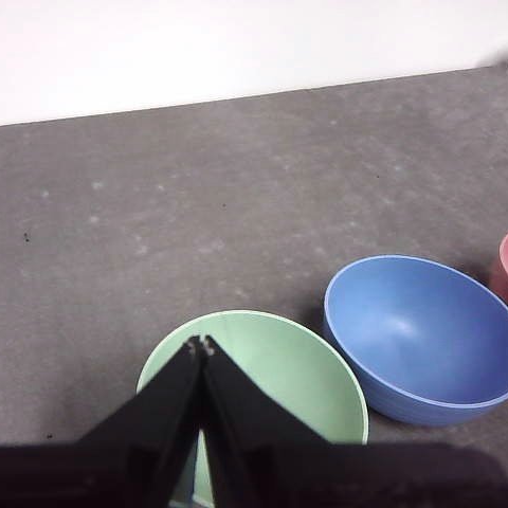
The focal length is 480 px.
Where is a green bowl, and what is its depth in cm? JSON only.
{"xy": [298, 375], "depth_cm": 36.7}
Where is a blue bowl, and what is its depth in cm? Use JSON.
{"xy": [425, 337], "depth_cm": 43.3}
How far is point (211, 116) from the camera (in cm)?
78.4
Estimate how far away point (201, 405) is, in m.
0.116
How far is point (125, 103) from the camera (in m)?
0.778
